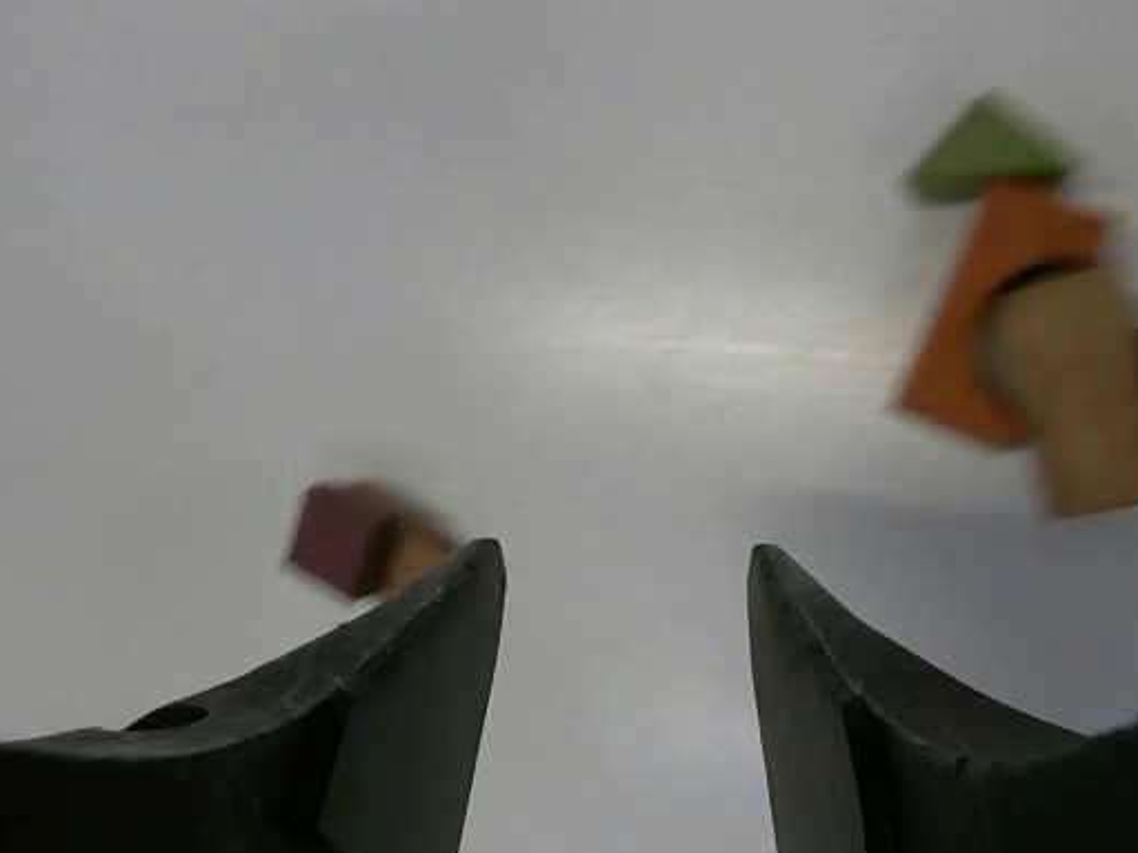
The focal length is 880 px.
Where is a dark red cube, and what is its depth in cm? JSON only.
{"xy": [352, 525], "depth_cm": 27.7}
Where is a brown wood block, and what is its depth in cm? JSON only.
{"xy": [1072, 349], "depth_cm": 21.4}
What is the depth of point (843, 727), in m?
0.07
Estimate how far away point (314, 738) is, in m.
0.07
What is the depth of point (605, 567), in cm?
28.0
